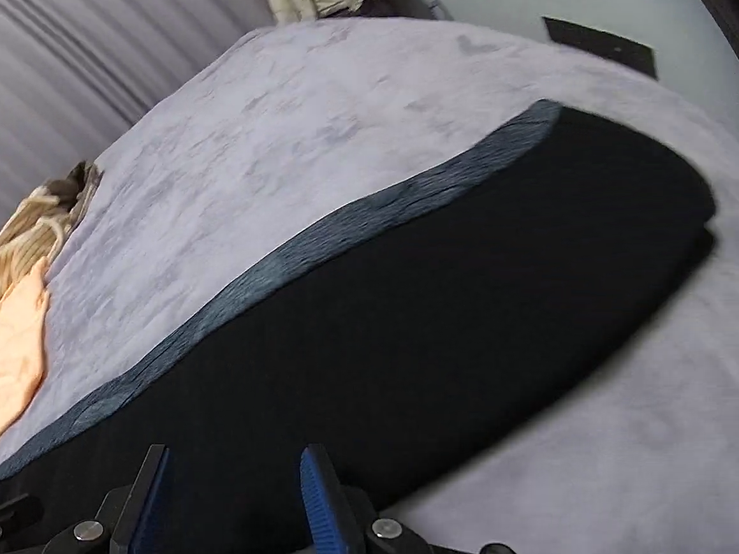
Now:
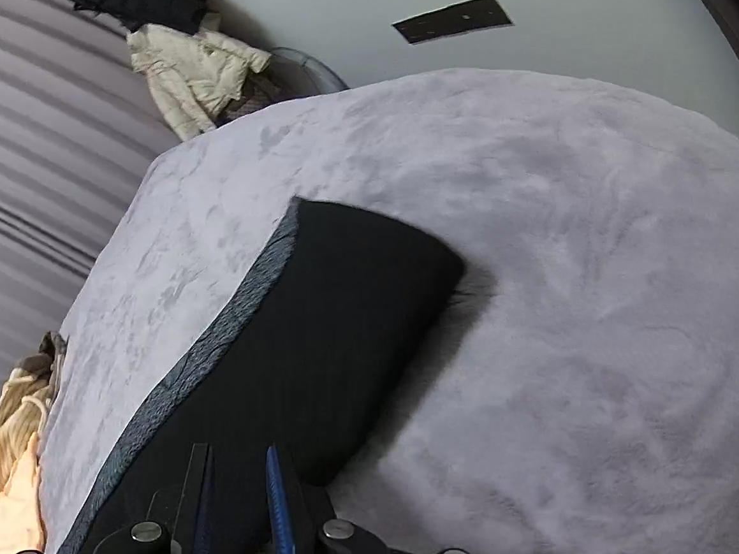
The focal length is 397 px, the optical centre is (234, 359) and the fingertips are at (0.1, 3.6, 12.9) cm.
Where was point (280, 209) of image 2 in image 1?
[512, 105]
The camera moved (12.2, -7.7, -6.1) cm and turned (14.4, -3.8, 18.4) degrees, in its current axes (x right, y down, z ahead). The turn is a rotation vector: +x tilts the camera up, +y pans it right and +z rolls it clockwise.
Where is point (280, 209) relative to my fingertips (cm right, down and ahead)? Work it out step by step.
In image 1: (512, 105)
Lens distortion: too large to triangulate
Estimated depth ≈ 29.9 cm
Right of the camera ≈ 3.7 cm
Down from the camera ≈ -12.0 cm
From the fingertips = (right, down, depth) - fingertips = (3.7, -12.0, 29.9) - (0.1, 3.6, 12.9) = (3.6, -15.6, 17.0) cm
Would closing now pinch that exact spot? no
